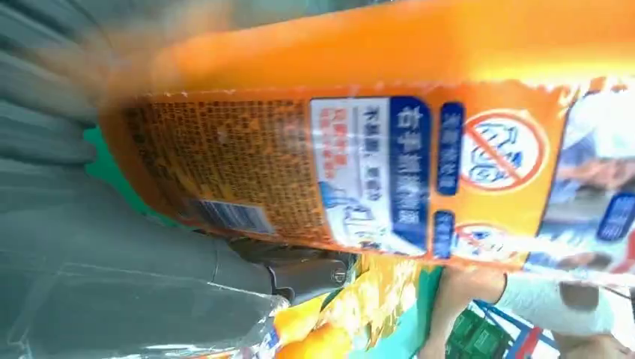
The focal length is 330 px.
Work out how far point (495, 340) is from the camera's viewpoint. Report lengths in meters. About 2.442 meters
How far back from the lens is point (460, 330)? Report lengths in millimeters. About 2589 millimeters
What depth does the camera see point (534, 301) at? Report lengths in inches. About 25.8 inches
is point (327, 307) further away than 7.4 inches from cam Yes
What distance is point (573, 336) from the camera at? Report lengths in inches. About 27.8 inches
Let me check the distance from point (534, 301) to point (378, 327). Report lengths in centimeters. About 33.6 centimeters
